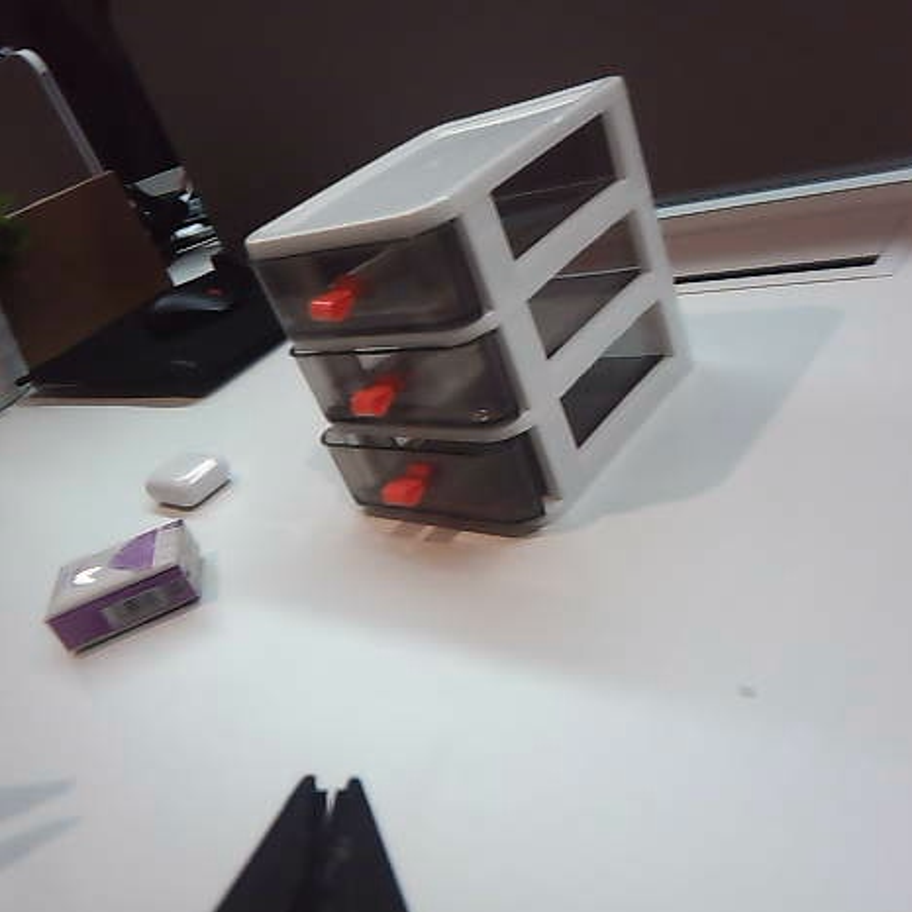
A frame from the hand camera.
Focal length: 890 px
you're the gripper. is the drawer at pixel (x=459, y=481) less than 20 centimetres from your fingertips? No
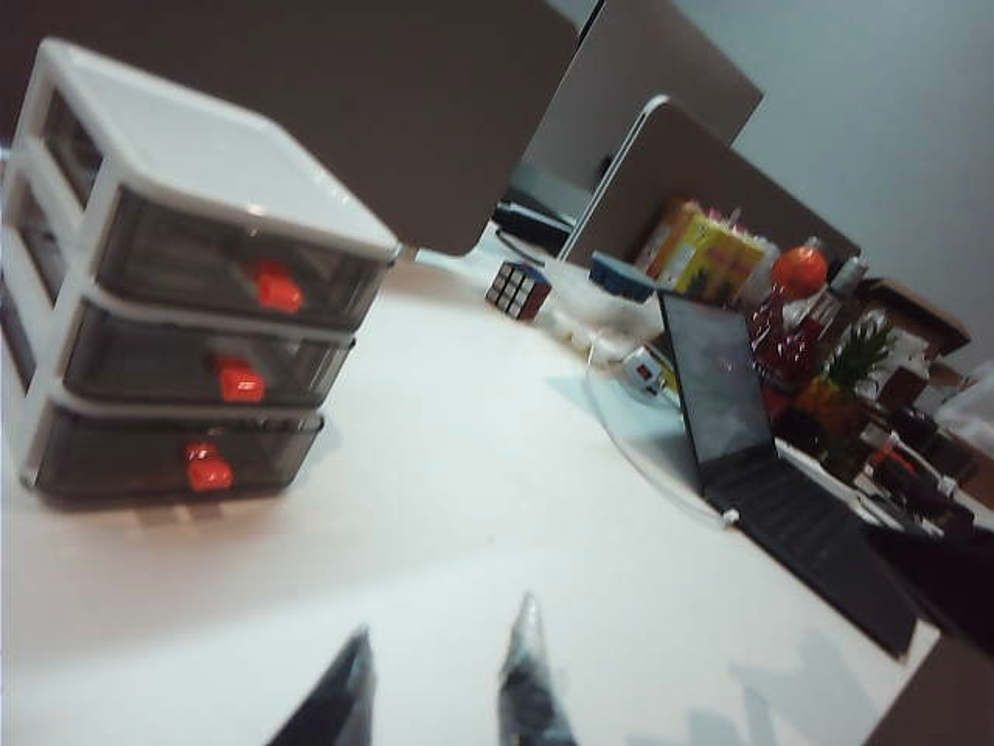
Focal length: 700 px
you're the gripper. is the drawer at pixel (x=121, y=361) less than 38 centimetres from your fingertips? Yes
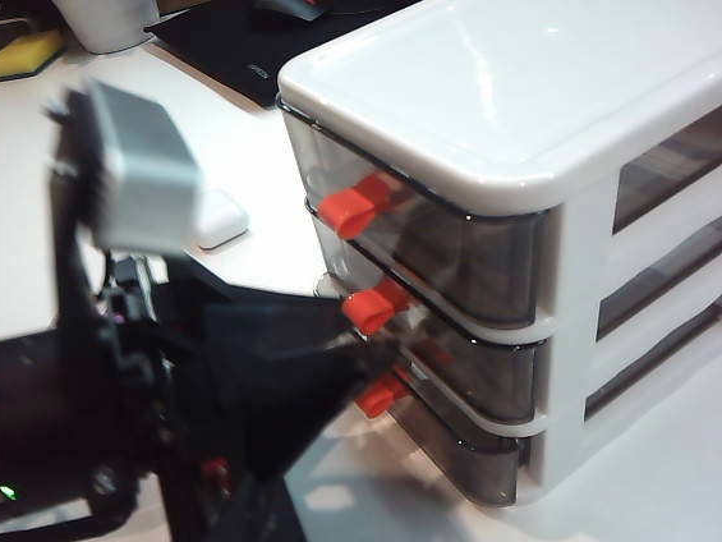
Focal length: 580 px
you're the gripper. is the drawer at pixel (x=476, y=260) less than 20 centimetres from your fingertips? Yes
